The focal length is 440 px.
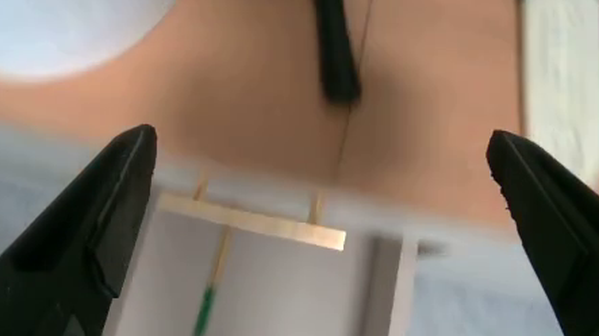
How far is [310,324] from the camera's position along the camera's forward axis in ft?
1.856

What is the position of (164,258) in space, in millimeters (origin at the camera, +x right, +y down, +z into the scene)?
(-179, 120, 586)

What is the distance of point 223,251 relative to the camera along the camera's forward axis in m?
0.585

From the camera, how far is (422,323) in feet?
2.919

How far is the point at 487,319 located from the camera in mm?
888

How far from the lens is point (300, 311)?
56.9cm

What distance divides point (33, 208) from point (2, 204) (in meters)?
0.067

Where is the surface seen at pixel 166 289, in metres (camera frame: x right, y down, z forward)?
(-0.173, 0.158, 0.578)

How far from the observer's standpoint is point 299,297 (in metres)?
0.573

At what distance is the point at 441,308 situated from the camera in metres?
0.891

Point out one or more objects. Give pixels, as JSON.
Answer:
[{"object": "spoon", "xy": [327, 3]}, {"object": "knife", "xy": [565, 45]}]

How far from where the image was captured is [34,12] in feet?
0.694
